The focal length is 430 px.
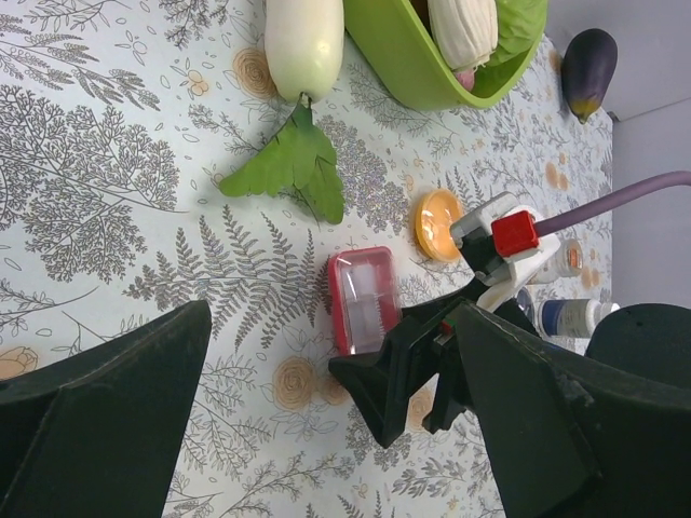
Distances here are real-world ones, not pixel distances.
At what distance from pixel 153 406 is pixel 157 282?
0.558 ft

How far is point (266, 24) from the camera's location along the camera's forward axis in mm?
308

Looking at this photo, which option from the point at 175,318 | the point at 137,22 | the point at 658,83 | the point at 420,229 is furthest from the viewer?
the point at 658,83

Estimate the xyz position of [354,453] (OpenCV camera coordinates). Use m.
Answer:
(0.015, 0.157, 0.347)

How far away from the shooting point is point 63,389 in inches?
2.96

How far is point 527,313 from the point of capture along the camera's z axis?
1.653 feet

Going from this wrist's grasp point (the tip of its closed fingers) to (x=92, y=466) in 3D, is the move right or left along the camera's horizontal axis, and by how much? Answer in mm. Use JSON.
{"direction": "left", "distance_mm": 46}

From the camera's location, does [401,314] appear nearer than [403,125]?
Yes

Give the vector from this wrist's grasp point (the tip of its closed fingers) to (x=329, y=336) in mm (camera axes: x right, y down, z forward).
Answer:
(-4, 41, 193)

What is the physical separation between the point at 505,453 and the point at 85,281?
0.753 ft

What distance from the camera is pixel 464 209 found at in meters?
0.478

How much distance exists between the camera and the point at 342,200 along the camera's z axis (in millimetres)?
362

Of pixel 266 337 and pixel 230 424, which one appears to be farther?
pixel 266 337

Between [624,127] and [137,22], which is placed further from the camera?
[624,127]

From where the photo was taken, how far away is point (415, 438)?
0.394 metres

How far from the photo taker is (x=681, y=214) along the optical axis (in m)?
0.732

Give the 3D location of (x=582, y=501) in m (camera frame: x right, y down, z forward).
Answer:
(0.044, 0.043, 0.076)

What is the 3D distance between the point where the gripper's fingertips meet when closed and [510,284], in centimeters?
11.5

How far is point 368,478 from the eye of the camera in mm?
354

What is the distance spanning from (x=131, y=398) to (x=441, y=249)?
0.368m

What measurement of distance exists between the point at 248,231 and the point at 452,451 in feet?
1.005

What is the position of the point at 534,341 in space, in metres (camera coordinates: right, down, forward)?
(0.049, 0.020, 0.105)

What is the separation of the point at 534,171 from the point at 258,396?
1.656 feet

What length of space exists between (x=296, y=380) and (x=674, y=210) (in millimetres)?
779

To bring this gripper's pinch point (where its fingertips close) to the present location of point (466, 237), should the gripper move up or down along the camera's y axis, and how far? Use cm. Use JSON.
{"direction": "up", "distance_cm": 3.1}

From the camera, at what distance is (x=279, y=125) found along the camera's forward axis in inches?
13.00

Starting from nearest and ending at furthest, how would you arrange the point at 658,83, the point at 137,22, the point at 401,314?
the point at 137,22, the point at 401,314, the point at 658,83
